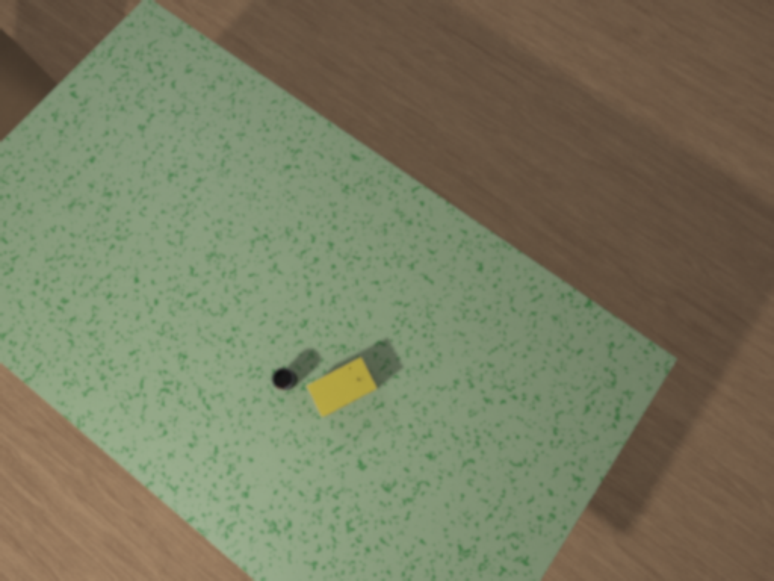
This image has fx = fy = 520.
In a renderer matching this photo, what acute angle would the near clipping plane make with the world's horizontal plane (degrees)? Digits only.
13
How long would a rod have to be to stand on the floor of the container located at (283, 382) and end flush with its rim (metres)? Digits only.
0.057
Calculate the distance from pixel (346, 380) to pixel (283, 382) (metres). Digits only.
0.161
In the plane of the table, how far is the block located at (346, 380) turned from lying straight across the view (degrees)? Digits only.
27
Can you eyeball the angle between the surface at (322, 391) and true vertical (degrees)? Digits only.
90
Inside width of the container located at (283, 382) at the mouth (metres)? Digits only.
0.043
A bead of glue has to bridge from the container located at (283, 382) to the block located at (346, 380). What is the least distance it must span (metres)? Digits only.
0.030
